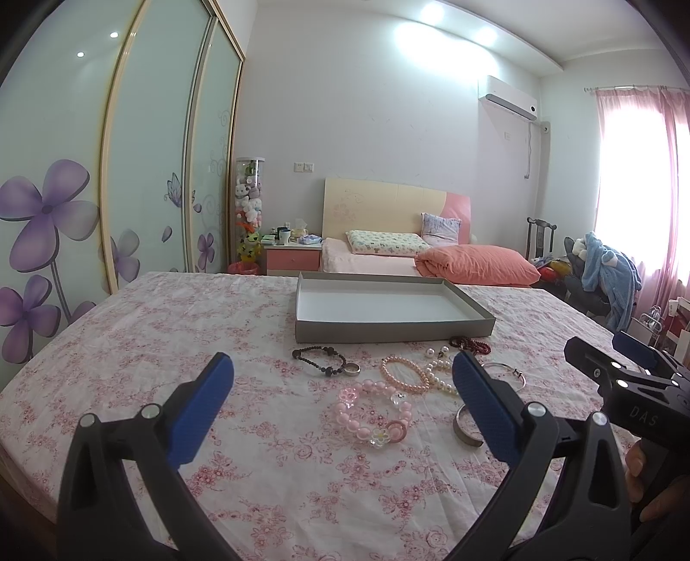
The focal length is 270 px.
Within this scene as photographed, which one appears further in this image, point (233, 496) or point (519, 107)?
point (519, 107)

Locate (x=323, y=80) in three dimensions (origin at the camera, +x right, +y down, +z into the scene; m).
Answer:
(-0.189, -1.872, 1.938)

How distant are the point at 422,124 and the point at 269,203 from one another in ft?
5.48

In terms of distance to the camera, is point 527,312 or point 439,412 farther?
point 527,312

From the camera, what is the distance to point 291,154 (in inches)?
85.07

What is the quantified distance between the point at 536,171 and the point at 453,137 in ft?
4.32

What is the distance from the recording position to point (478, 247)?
148.9cm

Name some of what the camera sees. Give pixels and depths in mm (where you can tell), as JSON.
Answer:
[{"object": "silver ring", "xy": [351, 369]}, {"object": "floral-clothed bench", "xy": [151, 345], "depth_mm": 292}]

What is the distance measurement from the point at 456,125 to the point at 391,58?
96.1cm

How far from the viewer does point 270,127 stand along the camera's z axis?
2.04m

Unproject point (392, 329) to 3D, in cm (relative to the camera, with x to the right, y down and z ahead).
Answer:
(6.8, 6.7, 36.4)

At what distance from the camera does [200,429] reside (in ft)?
0.23

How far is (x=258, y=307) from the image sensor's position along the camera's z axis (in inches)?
17.59

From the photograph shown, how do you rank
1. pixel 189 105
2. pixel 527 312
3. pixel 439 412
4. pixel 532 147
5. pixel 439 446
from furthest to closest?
1. pixel 532 147
2. pixel 189 105
3. pixel 527 312
4. pixel 439 412
5. pixel 439 446

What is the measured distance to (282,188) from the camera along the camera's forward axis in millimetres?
2254

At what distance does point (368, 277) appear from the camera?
56.0cm

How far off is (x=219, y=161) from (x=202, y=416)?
7.421ft

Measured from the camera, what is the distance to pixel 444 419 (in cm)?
23.5
